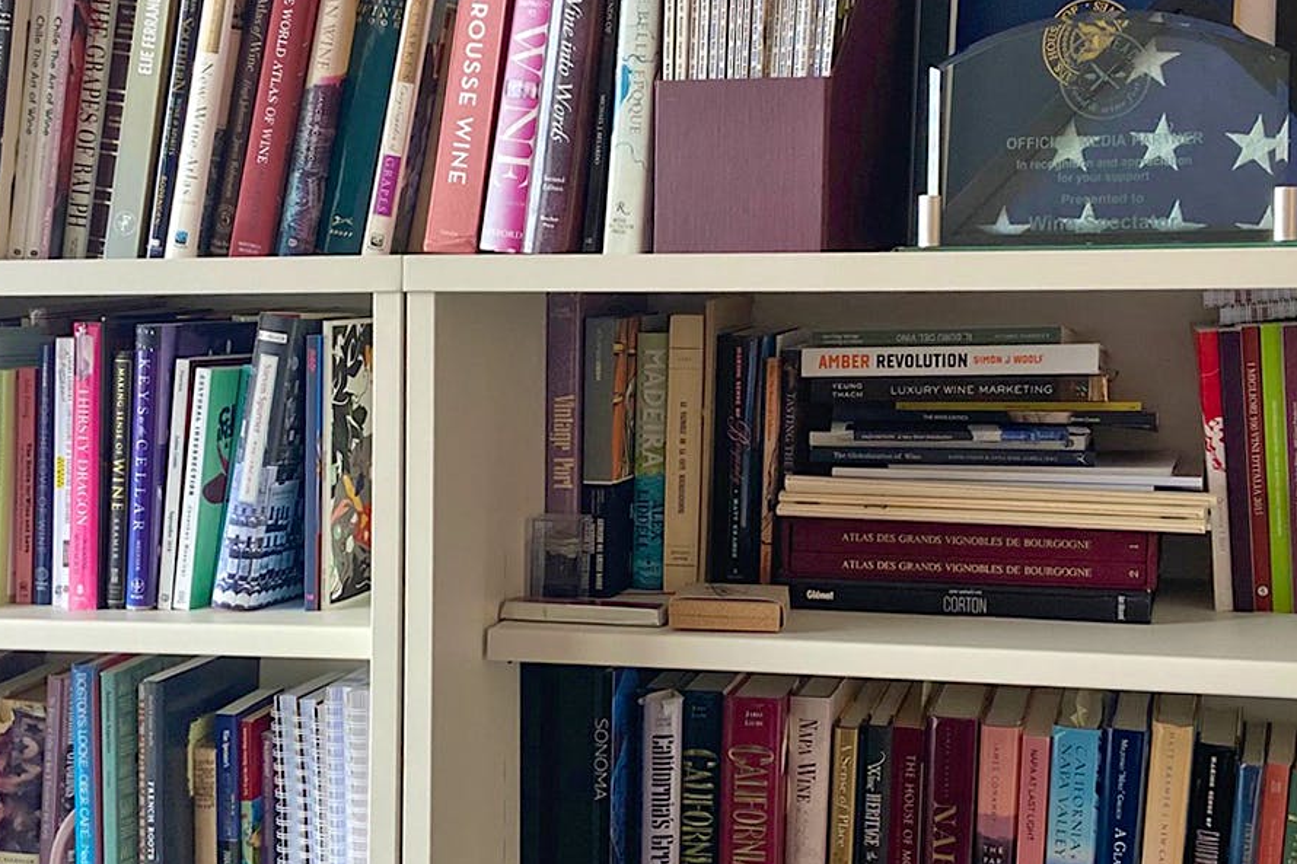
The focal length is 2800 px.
The estimated depth of the white book at (x=637, y=50) from the camera is 2.0 m.
The estimated depth of the glass award trophy at (x=1147, y=142) from the camera is 1.9 m.
The estimated depth of the black book at (x=975, y=601) from the camera is 2.0 m.
